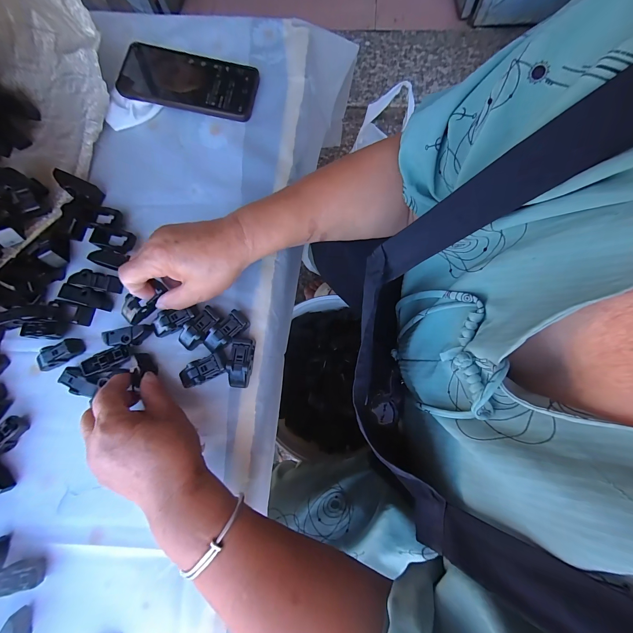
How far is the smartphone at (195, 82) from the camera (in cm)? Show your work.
Edges: (120, 68), (255, 98)
Real span across the view ≈ 17.8 cm
Span in the image = √((255 − 120)² + (98 − 68)²) = 138 px
Focal length ≈ 290 px
Distance = focal length × real span / span in the image = 290 × 17.8 / 138 = 37.4 cm
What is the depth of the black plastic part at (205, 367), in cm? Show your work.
Edges: (180, 379), (225, 360)
Real span across the view ≈ 5.1 cm
Span in the image = √((225 − 180)² + (379 − 360)²) = 49 px
Distance = focal length × real span / span in the image = 290 × 5.1 / 49 = 30.2 cm
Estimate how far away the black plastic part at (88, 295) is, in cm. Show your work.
Edges: (59, 291), (113, 303)
Real span across the view ≈ 6.0 cm
Span in the image = √((113 − 59)² + (303 − 291)²) = 55 px
Distance = focal length × real span / span in the image = 290 × 6.0 / 55 = 31.6 cm
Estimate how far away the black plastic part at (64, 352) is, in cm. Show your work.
Edges: (37, 363), (84, 343)
Real span across the view ≈ 5.5 cm
Span in the image = √((84 − 37)² + (363 − 343)²) = 51 px
Distance = focal length × real span / span in the image = 290 × 5.5 / 51 = 31.3 cm
